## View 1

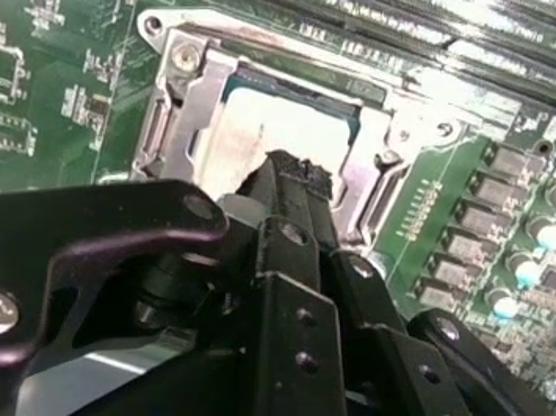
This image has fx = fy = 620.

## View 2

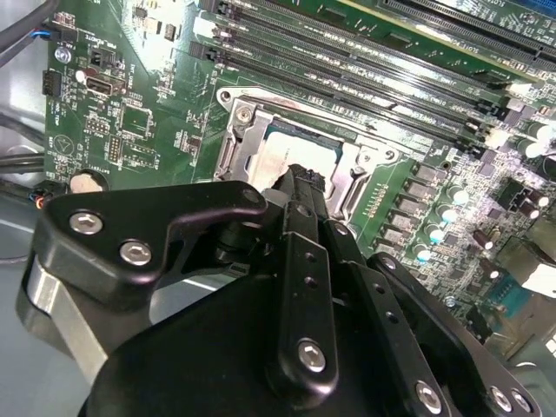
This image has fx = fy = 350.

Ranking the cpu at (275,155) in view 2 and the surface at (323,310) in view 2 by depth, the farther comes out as the cpu at (275,155) in view 2.
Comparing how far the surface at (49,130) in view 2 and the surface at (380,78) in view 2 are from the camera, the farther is the surface at (49,130) in view 2.
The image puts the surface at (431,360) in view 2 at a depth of 9.7 centimeters.
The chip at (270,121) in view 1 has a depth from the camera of 18.9 centimeters.
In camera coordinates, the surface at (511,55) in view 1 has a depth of 18.5 centimeters.
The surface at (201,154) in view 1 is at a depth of 19.4 centimeters.
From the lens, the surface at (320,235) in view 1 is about 13.6 centimeters away.
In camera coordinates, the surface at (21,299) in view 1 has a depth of 7.1 centimeters.
